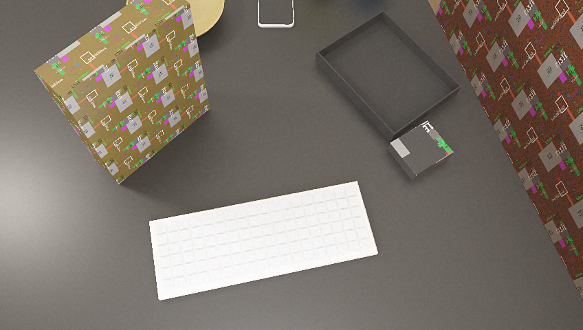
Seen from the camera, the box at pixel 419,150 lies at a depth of 38 inches.
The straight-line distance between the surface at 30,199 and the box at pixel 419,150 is 26 inches.
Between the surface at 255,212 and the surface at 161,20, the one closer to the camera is the surface at 161,20.
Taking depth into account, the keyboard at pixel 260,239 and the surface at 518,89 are 34 inches apart.
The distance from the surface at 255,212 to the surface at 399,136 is 12 inches.
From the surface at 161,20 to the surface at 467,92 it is 24 inches.
